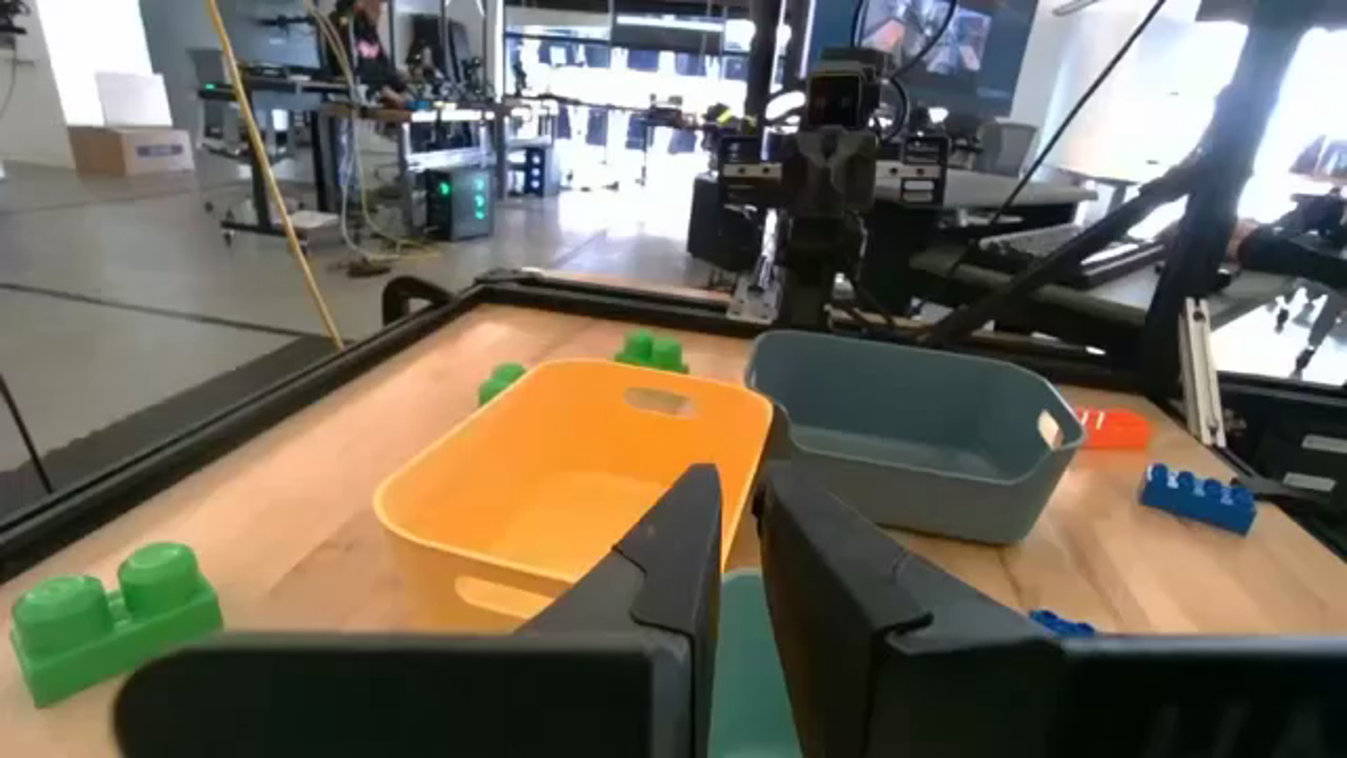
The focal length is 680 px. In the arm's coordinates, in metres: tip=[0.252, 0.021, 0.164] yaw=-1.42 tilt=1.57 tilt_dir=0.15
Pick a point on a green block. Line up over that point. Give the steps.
Green block: at (87, 632)
Spot straight below the gripper: below the picture
Gap right in the picture ≈ -0.235 m
Gap up in the picture ≈ 0.124 m
Picture right, in the arm's axes = (cos(yaw), sin(yaw)) = (cos(-1.42), sin(-1.42)) = (0.150, -0.989)
Picture up, in the arm's axes = (-sin(yaw), cos(yaw)) = (0.989, 0.150)
Move = gap right × picture right + gap up × picture up = -0.235 × (0.150, -0.989) + 0.124 × (0.989, 0.150) = (0.087, 0.251) m
New position = tip + move = (0.252, 0.021) + (0.087, 0.251) = (0.339, 0.272) m
Distance to move = √(0.087² + 0.251²) = 0.266 m
Lined up before the move (within 0.02 m)? 0.266 ≥ 0.02, so no
